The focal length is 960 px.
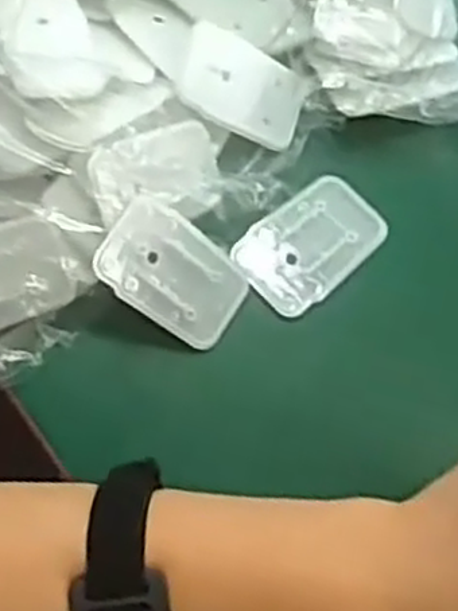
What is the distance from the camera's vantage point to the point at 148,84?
441 millimetres

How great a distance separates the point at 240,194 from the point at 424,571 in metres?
0.19

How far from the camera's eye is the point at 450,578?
1.085 ft

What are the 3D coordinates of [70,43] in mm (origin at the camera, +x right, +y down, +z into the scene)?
(-73, -121, 430)

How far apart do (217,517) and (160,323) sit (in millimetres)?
105

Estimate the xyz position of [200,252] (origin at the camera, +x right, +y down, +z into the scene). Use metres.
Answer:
(-0.013, -0.024, 0.434)

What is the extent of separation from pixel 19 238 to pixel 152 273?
0.06 meters

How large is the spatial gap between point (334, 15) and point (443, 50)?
0.183 feet

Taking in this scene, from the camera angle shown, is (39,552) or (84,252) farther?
(84,252)

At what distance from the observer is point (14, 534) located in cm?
35.2

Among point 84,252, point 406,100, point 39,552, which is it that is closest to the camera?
point 39,552

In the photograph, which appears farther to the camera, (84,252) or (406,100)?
(406,100)

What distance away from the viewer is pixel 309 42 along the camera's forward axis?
48.2 centimetres

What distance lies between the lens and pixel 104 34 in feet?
1.46

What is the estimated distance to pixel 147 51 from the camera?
1.481 ft

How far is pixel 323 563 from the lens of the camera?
0.34 meters

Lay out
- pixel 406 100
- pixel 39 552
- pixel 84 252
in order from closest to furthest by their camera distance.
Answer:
pixel 39 552 → pixel 84 252 → pixel 406 100

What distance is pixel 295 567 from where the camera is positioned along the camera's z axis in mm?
340

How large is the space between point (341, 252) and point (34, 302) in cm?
14.6

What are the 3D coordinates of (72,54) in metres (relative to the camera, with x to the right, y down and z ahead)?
(-0.072, -0.115, 0.427)

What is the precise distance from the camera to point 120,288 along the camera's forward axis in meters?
0.42

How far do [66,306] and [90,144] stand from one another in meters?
0.07
